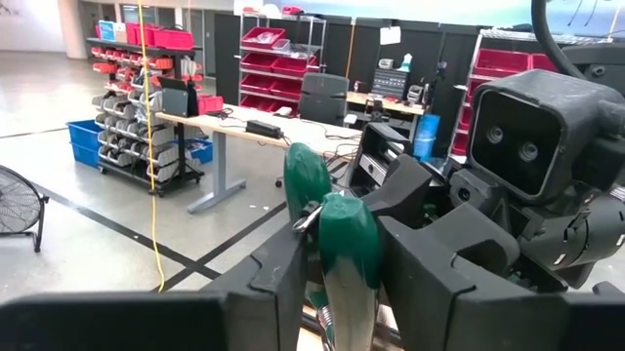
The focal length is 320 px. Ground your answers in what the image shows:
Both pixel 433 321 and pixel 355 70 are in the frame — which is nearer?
pixel 433 321

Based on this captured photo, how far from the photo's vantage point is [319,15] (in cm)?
486.1

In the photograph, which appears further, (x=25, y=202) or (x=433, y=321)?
(x=25, y=202)

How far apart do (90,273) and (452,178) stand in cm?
228.6

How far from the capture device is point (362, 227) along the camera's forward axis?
0.083 m

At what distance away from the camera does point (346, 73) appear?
4874 millimetres

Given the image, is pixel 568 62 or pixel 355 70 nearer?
pixel 568 62

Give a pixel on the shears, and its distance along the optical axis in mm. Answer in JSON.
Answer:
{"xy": [341, 243], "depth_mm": 83}

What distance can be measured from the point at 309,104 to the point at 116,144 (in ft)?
6.058

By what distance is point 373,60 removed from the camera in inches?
184.61

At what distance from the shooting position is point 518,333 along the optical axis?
0.043 m

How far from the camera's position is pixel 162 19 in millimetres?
5456

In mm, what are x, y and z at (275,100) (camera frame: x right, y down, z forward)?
(-604, -1195, 4877)

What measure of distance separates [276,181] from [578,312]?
3.361m

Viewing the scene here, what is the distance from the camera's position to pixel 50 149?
3468mm

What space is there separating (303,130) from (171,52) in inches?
46.35

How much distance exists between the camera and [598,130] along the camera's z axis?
123mm

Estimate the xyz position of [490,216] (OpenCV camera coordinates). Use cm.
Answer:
(8.4, 1.8, 15.0)
